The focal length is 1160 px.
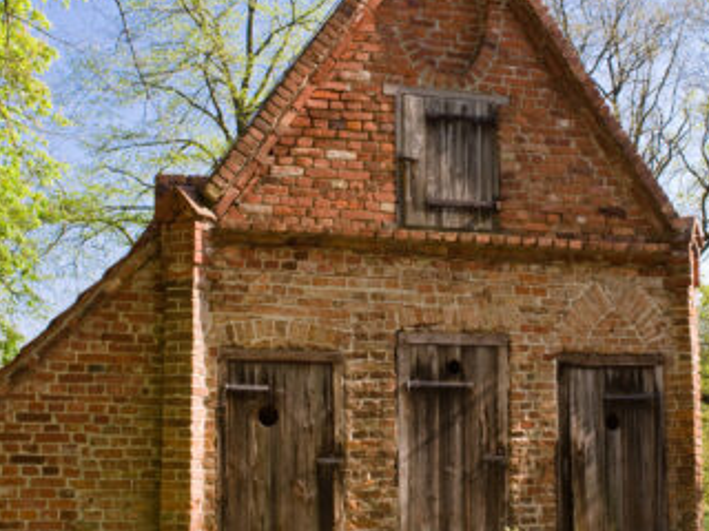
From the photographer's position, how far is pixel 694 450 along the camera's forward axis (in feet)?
40.2

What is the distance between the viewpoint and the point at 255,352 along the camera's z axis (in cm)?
1101

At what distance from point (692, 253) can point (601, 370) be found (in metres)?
1.69

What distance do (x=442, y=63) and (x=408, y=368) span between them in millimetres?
3264

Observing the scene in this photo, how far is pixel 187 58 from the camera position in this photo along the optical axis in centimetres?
2636

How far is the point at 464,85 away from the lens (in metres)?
12.1

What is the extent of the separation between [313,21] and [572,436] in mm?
17484

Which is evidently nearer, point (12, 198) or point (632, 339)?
point (632, 339)

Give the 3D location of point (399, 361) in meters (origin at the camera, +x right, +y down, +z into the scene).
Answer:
(0.45, 0.95, 11.47)

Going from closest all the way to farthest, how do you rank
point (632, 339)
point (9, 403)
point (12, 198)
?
1. point (9, 403)
2. point (632, 339)
3. point (12, 198)

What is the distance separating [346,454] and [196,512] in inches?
61.3

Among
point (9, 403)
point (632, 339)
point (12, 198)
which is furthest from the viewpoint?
point (12, 198)

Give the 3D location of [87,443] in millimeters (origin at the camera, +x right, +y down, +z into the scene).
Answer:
(-2408, 1608, 10589)

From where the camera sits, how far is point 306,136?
1144 centimetres

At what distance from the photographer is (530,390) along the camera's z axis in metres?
11.9

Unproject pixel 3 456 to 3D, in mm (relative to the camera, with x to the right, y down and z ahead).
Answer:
(-3109, 1696, 10421)

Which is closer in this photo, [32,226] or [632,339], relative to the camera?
[632,339]

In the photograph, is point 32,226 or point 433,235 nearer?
point 433,235

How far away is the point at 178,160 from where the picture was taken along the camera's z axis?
88.2ft

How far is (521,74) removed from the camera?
12.4 m

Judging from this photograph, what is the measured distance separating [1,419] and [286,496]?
2686mm

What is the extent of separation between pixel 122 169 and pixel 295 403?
54.2 ft

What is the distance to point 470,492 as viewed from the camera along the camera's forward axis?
455 inches
